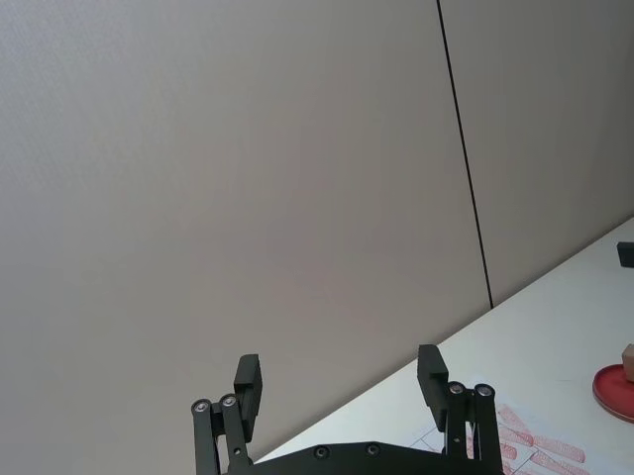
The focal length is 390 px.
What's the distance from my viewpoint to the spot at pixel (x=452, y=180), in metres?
0.493
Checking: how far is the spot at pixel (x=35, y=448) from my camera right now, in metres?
0.325
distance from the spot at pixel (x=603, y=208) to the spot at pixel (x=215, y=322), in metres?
0.667
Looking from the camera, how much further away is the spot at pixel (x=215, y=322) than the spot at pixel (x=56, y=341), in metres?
0.059
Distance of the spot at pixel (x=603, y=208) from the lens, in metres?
0.660
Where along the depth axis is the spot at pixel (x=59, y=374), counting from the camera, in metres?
0.325
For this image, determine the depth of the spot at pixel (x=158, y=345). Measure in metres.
0.358
